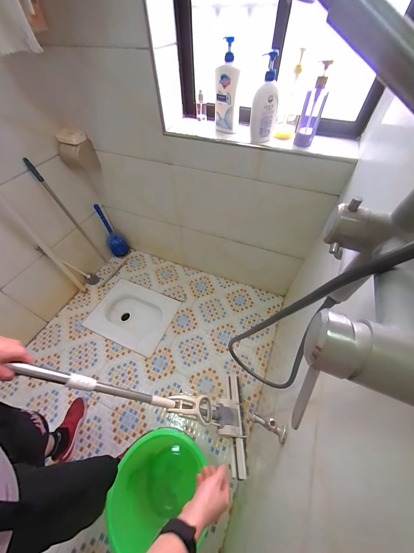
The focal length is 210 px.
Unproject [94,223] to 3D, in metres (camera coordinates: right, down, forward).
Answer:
(-0.755, -0.356, 1.407)

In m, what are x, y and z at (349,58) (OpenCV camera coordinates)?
(0.433, -0.661, 0.634)

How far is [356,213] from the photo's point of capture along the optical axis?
22.3 centimetres

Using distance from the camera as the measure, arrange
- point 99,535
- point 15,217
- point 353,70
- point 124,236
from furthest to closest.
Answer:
point 124,236, point 15,217, point 99,535, point 353,70

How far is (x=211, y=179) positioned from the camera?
1.046 m

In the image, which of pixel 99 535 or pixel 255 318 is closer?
pixel 99 535

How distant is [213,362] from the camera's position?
4.100 ft

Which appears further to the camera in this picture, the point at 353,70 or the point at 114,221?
the point at 114,221

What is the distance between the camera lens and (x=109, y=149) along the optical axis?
113.8 centimetres

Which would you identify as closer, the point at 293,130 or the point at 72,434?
the point at 293,130

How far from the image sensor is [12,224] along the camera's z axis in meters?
1.065

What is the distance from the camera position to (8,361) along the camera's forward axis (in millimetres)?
424

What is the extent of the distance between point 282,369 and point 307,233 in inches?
30.30

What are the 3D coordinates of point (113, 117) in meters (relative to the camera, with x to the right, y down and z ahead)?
(-0.449, -0.760, 1.000)

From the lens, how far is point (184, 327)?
137.7 centimetres

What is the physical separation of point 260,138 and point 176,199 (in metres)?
0.581

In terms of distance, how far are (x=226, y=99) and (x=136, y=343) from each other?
1329mm

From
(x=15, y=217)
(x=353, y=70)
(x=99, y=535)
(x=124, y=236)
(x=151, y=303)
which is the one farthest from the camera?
(x=124, y=236)

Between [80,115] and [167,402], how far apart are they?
1.329 meters

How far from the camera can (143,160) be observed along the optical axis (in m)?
1.111

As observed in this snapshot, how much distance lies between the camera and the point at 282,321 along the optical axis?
1.357 metres

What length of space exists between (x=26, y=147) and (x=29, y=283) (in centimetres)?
79.5

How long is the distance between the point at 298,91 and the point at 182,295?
1.228 metres
